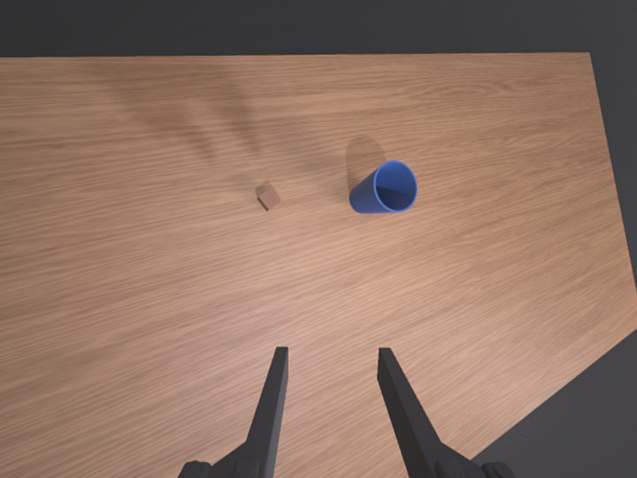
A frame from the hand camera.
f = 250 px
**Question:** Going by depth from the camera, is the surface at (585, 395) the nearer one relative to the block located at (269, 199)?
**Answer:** no

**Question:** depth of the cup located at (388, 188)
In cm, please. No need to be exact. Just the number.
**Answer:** 44

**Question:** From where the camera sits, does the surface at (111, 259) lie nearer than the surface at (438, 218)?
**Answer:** yes

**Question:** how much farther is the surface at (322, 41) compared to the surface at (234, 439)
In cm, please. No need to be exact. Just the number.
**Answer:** 85

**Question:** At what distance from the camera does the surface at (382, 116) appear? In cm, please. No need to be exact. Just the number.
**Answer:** 50

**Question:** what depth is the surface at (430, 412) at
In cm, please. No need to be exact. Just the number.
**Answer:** 51

